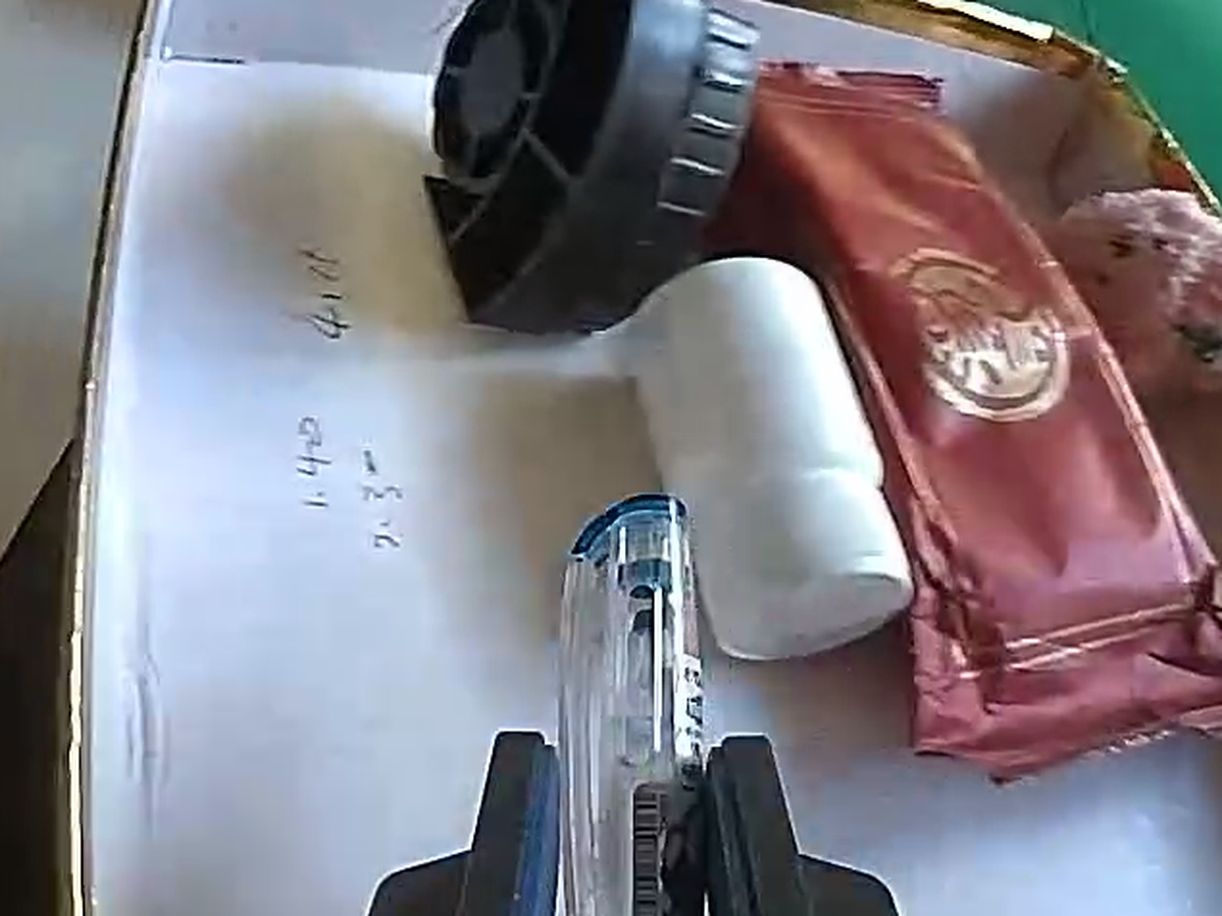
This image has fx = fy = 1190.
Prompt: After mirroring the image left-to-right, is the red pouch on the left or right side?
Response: left

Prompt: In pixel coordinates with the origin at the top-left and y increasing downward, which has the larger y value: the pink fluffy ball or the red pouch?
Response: the red pouch

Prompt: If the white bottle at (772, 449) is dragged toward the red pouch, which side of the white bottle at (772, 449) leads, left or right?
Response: right

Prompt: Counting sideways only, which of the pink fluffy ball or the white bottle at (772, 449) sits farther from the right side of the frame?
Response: the white bottle

